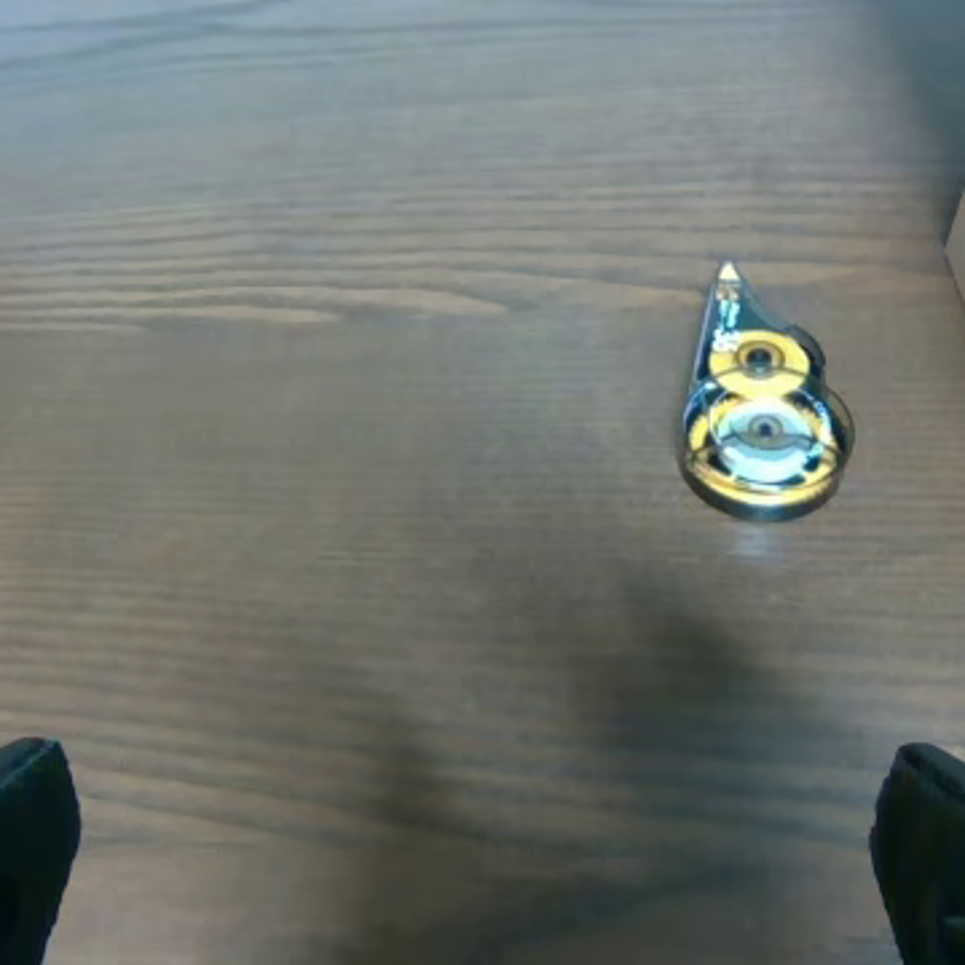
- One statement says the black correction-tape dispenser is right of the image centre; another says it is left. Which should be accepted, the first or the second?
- The first
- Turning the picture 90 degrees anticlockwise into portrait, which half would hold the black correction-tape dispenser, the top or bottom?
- Top
